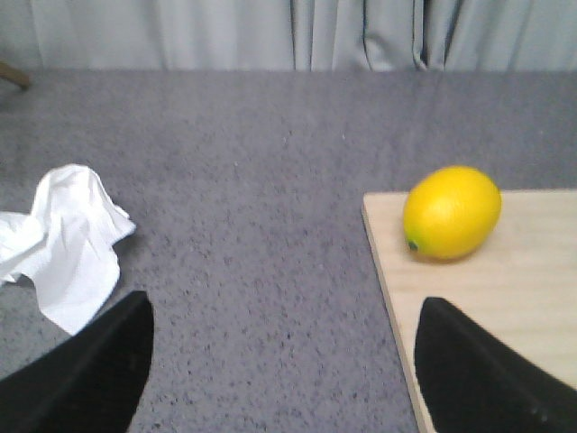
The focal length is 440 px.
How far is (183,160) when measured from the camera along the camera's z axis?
1.632 feet

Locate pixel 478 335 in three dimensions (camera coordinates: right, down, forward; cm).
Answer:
(3.9, 2.8, 9.3)

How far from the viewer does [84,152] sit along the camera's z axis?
50.5 centimetres

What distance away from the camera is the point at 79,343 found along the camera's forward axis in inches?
3.35

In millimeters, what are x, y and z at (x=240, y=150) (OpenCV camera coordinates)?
(-57, -56, 515)

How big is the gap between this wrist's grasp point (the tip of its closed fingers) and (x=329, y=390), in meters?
0.209

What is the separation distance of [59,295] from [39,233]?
57mm

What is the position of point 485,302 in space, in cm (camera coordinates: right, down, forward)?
(14.6, 7.8, 33.4)

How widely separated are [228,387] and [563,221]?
1.060 feet

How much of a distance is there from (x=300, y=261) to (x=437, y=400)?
0.285 m

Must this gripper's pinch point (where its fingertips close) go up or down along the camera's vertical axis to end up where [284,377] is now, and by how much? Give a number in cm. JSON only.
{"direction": "down", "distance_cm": 9.0}

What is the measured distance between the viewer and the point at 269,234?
16.17 inches

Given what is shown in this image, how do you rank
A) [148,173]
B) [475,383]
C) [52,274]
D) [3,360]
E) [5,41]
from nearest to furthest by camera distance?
[475,383]
[3,360]
[52,274]
[148,173]
[5,41]

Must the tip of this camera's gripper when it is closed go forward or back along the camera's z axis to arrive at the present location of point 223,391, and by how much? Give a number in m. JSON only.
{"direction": "forward", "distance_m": 0.183}

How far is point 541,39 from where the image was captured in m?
0.695

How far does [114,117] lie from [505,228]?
462 millimetres

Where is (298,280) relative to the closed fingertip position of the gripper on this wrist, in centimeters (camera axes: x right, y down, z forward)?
(0.9, 3.5, 25.4)

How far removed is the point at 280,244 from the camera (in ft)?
1.319

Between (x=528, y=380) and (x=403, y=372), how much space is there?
0.252 meters

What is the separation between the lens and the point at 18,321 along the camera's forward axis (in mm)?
338

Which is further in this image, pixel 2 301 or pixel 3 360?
pixel 2 301

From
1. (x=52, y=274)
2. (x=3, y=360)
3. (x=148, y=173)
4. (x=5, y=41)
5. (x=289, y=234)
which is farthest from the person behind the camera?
(x=5, y=41)

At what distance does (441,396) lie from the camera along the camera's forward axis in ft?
0.331

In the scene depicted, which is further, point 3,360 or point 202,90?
point 202,90

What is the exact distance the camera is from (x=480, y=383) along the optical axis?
0.275 feet

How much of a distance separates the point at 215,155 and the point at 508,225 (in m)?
0.308

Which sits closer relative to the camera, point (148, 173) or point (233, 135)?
point (148, 173)
